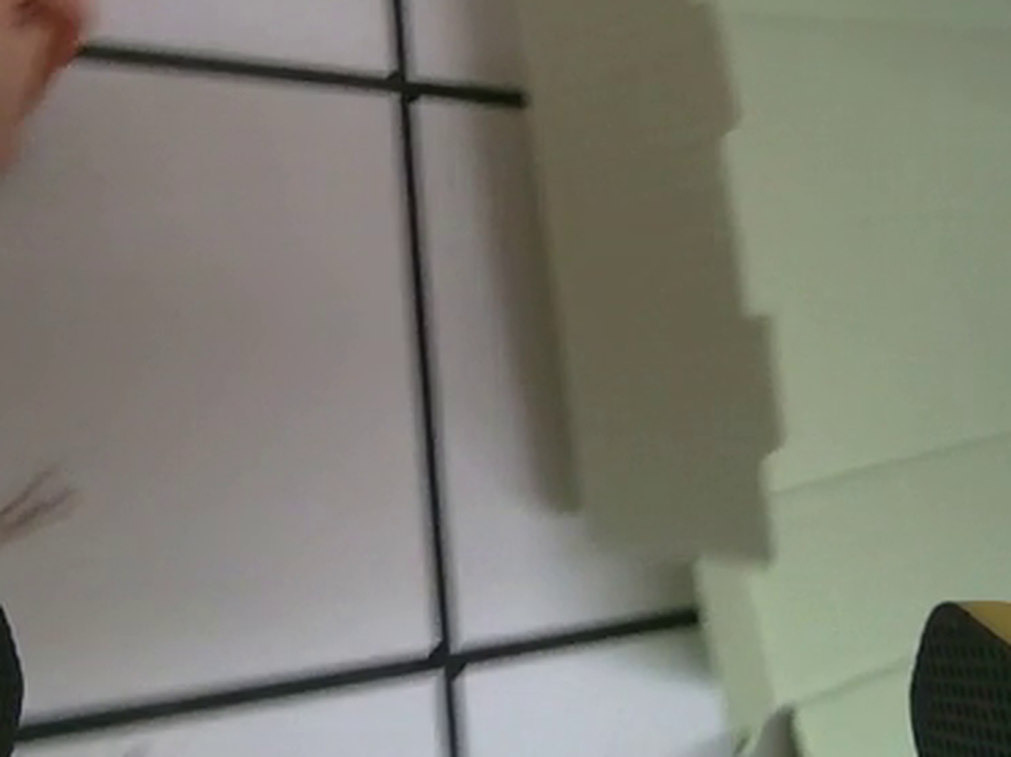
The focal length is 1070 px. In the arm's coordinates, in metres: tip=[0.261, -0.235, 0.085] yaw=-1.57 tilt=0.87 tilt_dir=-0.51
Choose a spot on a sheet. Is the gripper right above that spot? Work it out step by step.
Sheet: at (888, 230)
Going straight down, the gripper lands at: (200, 611)
Offset right in the image ≈ 0.158 m
Offset up in the image ≈ 0.083 m
Image right, in the arm's axes = (cos(yaw), sin(yaw)) = (cos(-1.57), sin(-1.57)) = (0.001, -1.000)
Image up, in the arm's axes = (-sin(yaw), cos(yaw)) = (1.000, 0.001)
Move = offset right × image right + offset up × image up = 0.158 × (0.001, -1.000) + 0.083 × (1.000, 0.001) = (0.083, -0.158) m
Goal = tip + move = (0.261, -0.235) + (0.083, -0.158) = (0.344, -0.393) m
Length of the move = √(0.083² + (-0.158)²) = 0.178 m
Lined up (within 0.02 m)? 0.178 ≥ 0.02, so no
